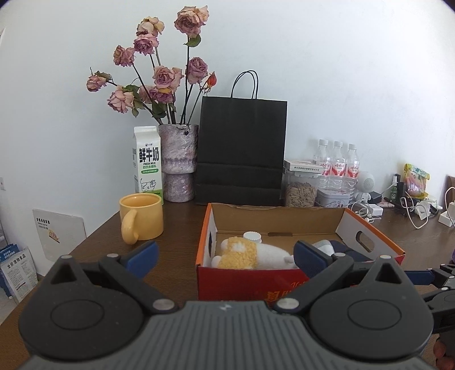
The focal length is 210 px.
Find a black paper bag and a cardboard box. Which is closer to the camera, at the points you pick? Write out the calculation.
Black paper bag: at (242, 148), depth ≈ 60.8 cm
Cardboard box: at (369, 228), depth ≈ 35.3 cm
Depths: 35.3 < 60.8
Closer: cardboard box
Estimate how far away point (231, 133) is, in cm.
60.1
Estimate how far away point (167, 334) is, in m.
0.045
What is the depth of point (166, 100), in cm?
51.5
